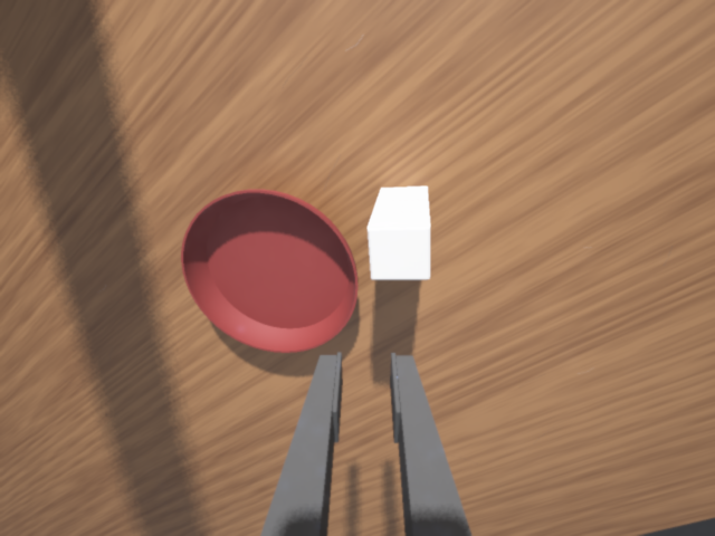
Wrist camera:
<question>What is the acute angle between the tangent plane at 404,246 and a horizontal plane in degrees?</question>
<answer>0</answer>
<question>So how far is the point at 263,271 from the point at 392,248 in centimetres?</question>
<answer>11</answer>
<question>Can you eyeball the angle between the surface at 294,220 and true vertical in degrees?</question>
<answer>90</answer>
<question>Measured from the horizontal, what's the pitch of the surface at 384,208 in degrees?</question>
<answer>90</answer>
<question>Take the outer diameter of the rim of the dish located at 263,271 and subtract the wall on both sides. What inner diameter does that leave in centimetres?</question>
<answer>10</answer>
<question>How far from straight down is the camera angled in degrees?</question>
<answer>28</answer>
